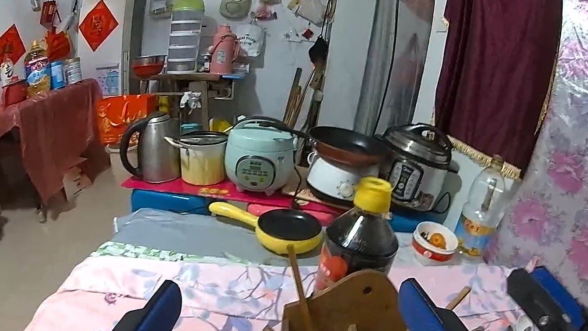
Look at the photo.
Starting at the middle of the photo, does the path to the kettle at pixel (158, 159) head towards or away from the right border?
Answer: away from
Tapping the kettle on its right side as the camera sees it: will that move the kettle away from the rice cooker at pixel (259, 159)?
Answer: yes
